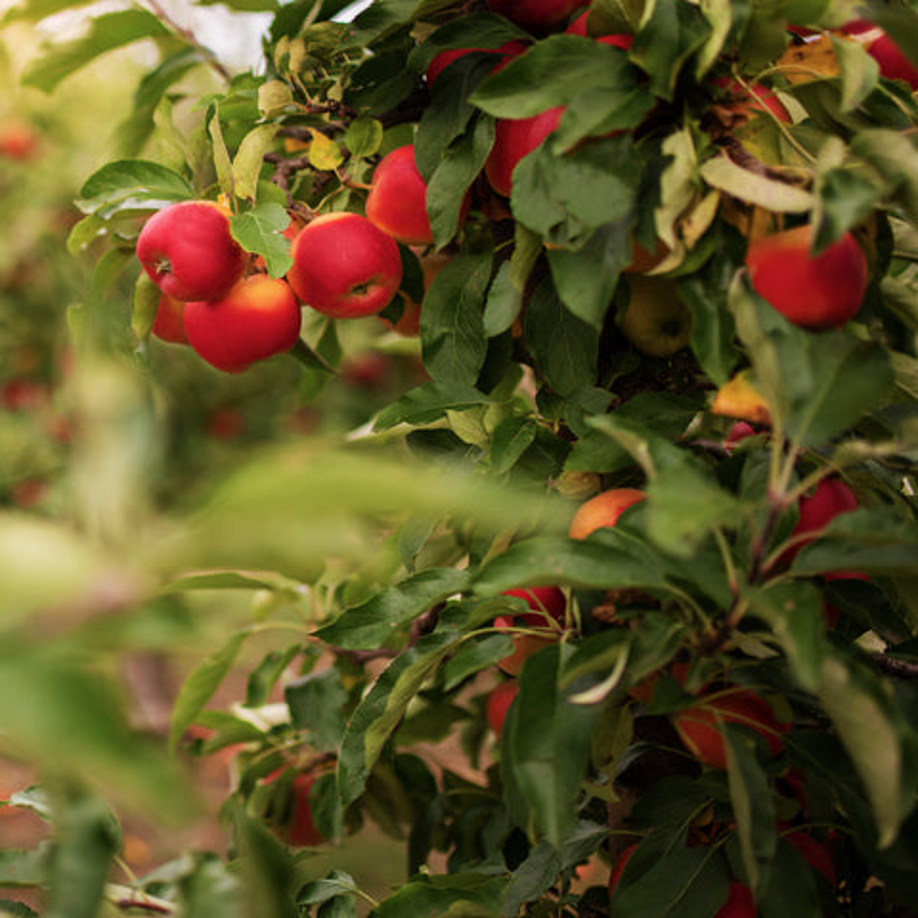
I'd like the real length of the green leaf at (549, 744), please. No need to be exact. 11cm
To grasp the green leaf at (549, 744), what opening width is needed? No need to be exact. 5cm
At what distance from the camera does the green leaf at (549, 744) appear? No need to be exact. 70cm
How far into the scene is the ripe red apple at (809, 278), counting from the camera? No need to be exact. 74cm
